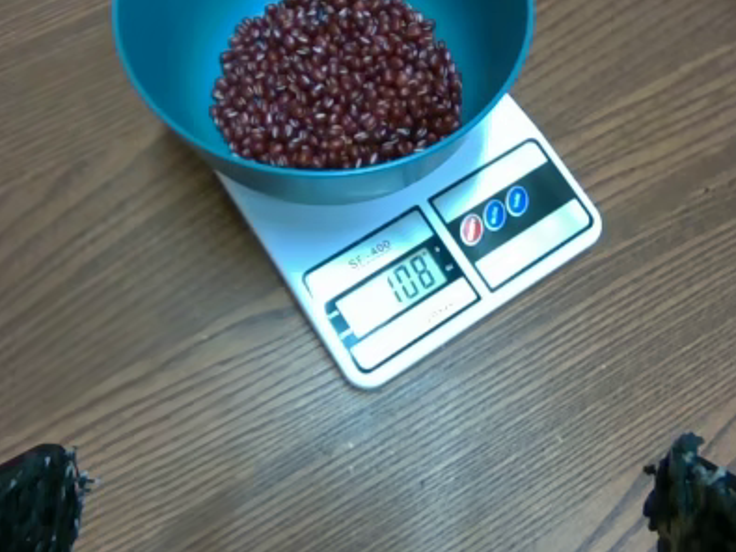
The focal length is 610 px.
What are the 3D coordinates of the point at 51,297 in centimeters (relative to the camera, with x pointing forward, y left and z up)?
(30.4, 15.9, -1.1)

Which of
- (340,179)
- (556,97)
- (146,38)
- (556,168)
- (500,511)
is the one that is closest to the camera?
(340,179)

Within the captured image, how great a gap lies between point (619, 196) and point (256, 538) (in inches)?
9.93

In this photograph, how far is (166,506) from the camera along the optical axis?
0.273m

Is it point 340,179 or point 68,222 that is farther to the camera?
point 68,222

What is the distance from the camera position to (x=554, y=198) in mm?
306

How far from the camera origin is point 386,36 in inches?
11.36

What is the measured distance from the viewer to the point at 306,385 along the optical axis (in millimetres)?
292

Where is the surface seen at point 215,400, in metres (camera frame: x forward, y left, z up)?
(0.289, 0.073, -0.059)

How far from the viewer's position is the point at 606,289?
0.310 m

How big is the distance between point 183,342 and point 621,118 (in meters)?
0.270

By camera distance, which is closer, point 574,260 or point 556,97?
point 574,260

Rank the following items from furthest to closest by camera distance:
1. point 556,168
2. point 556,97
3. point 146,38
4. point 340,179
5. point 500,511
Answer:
point 556,97 → point 556,168 → point 500,511 → point 146,38 → point 340,179

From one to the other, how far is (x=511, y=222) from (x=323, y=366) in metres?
0.117

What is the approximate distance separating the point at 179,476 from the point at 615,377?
0.697 feet

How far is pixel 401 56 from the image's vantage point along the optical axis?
28.7 centimetres

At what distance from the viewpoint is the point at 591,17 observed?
367mm

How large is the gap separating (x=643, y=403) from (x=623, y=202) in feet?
0.353

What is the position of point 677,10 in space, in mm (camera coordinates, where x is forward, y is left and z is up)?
(370, -193, 166)

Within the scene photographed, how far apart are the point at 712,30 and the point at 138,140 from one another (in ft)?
1.146

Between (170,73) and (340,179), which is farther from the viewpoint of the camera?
(170,73)

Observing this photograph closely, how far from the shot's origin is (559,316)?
0.305 metres

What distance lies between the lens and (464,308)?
290 mm
